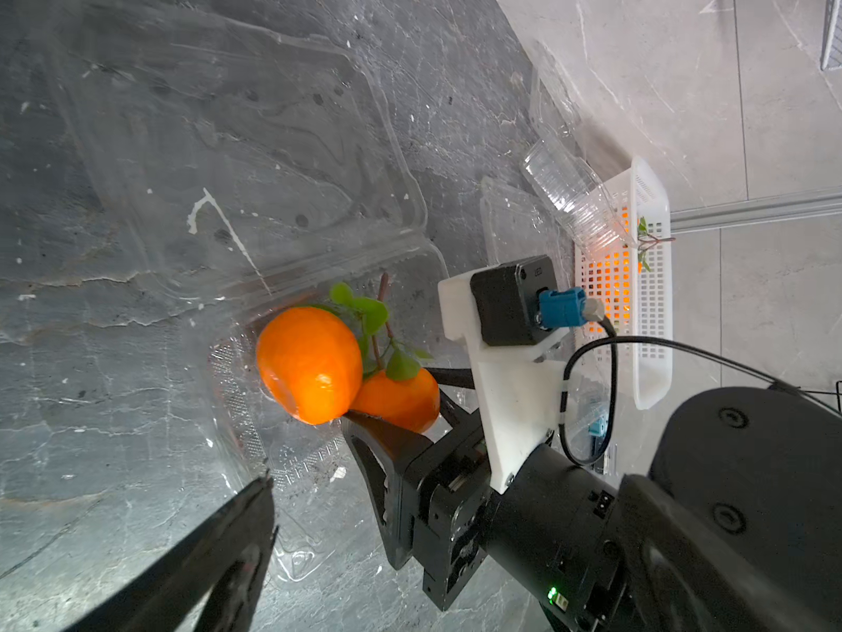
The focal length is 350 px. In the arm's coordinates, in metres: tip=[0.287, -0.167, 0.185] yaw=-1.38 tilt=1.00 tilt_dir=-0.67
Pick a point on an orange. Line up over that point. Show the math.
Orange: at (309, 349)
Where the gripper would land: (225, 417)
Error right in the image ≈ 0.018 m
Error up in the image ≈ 0.037 m
Image right, in the arm's axes = (cos(yaw), sin(yaw)) = (cos(-1.38), sin(-1.38)) = (0.190, -0.982)
Image up, in the arm's axes = (-sin(yaw), cos(yaw)) = (0.982, 0.190)
Move = error right × image right + error up × image up = 0.018 × (0.190, -0.982) + 0.037 × (0.982, 0.190) = (0.040, -0.011) m
Goal = tip + move = (0.287, -0.167) + (0.040, -0.011) = (0.327, -0.178) m
Distance to move = √(0.040² + (-0.011)²) = 0.041 m
Lined up before the move (within 0.02 m)? 0.041 ≥ 0.02, so no
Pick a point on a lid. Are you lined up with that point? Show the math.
Lid: at (228, 121)
Where the gripper would land: (225, 417)
Error right in the image ≈ -0.011 m
Error up in the image ≈ 0.162 m
Image right, in the arm's axes = (cos(yaw), sin(yaw)) = (cos(-1.38), sin(-1.38)) = (0.190, -0.982)
Image up, in the arm's axes = (-sin(yaw), cos(yaw)) = (0.982, 0.190)
Move = error right × image right + error up × image up = -0.011 × (0.190, -0.982) + 0.162 × (0.982, 0.190) = (0.157, 0.042) m
Goal = tip + move = (0.287, -0.167) + (0.157, 0.042) = (0.444, -0.125) m
Distance to move = √(0.157² + 0.042²) = 0.163 m
Lined up (within 0.02 m)? 0.163 ≥ 0.02, so no
